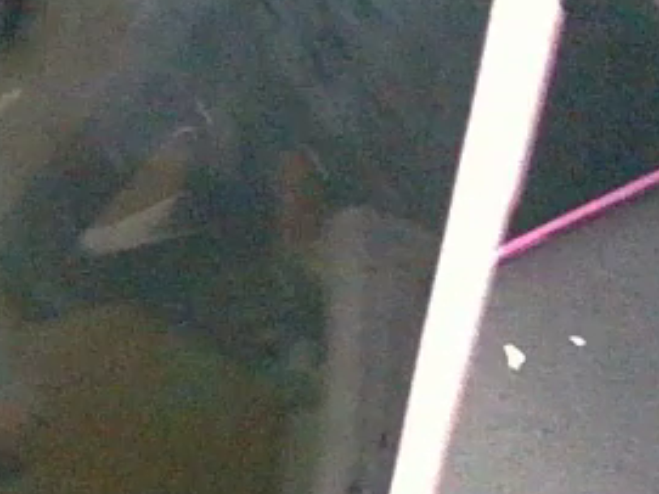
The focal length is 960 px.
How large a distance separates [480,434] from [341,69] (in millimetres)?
219

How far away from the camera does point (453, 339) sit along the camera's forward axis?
0.091 meters

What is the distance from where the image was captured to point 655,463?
0.275 metres

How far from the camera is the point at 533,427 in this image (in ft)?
0.929

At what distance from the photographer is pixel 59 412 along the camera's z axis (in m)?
0.109

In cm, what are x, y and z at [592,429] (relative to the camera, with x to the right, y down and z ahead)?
(7.2, 5.1, 28.1)

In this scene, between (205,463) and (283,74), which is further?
(205,463)

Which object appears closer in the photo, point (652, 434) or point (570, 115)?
point (652, 434)

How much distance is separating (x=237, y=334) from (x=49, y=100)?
0.030 metres

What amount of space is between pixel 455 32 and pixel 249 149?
21mm

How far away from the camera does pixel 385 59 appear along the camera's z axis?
80 millimetres

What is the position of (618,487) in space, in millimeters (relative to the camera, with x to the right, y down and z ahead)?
(77, 65, 275)

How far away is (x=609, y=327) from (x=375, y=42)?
0.225 meters

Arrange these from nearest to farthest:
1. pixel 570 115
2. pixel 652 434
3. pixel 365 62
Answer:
pixel 365 62 < pixel 652 434 < pixel 570 115

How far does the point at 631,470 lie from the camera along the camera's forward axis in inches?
10.86

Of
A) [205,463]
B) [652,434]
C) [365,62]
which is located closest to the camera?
[365,62]

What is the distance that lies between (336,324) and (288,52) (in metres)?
0.027

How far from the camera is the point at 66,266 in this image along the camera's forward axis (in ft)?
0.323

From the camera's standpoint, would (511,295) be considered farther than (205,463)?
Yes

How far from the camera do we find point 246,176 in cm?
8.7

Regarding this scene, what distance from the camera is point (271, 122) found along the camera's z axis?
0.276 ft

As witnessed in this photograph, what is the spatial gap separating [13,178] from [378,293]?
3.9 cm

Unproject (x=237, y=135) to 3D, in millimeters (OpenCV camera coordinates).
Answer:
(-8, -10, 86)
